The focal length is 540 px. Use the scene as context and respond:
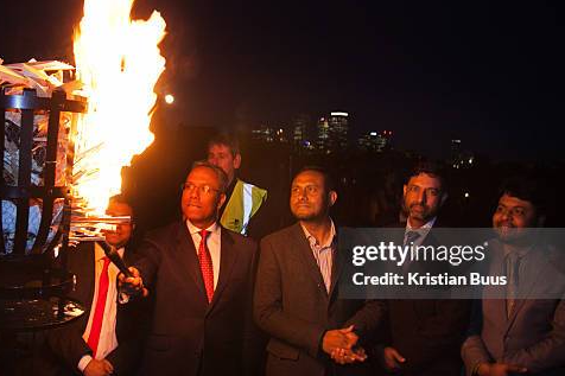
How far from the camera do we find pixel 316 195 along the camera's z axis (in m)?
4.42

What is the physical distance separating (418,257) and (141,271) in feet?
7.05

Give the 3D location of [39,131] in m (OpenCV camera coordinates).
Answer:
(-1.07, -0.25, 2.34)

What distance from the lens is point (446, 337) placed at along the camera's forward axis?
3986 mm

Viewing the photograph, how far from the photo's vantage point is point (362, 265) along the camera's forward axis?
14.1ft

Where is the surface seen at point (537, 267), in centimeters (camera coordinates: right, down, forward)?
(185, 58, 396)

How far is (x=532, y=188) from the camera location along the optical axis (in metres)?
4.23

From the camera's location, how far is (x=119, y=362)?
4.02 meters

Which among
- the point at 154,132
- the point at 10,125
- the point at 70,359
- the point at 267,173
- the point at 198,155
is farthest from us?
the point at 154,132

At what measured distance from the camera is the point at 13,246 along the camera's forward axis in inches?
93.4

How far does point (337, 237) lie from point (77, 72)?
2.45 metres

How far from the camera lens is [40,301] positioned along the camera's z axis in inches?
105

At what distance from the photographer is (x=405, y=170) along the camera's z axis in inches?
255

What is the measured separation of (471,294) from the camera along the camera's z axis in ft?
13.6

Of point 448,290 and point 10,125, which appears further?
point 448,290

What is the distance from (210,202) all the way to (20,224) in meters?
1.95

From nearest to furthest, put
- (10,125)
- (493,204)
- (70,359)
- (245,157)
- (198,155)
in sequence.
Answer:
(10,125), (70,359), (493,204), (198,155), (245,157)

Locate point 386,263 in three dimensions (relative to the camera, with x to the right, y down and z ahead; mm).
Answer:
(831, 609, 4338)

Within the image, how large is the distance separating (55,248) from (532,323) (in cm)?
323

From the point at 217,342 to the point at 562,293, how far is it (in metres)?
2.50

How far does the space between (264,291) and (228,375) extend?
671 mm

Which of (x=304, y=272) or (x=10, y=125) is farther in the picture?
(x=304, y=272)

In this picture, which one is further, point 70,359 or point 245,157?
point 245,157
